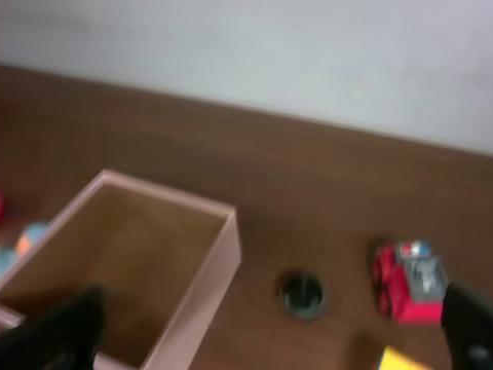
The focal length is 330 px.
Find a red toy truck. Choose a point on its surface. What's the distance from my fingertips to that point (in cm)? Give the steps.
Where the fingertips would meet: pixel (263, 306), depth ≈ 9.5 cm
Red toy truck: pixel (409, 276), depth ≈ 34.7 cm
Ahead = object depth - fingertip depth = 34.7 - 9.5 = 25.2 cm
Right of the fingertips ≈ 15.2 cm
Down from the fingertips ≈ 6.3 cm
Straight-line distance = √(ahead² + right² + down²) = √(25.2² + 15.2² + 6.3²) = 30.1 cm
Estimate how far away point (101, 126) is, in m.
0.665
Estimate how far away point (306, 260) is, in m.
0.446
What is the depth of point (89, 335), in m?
0.087
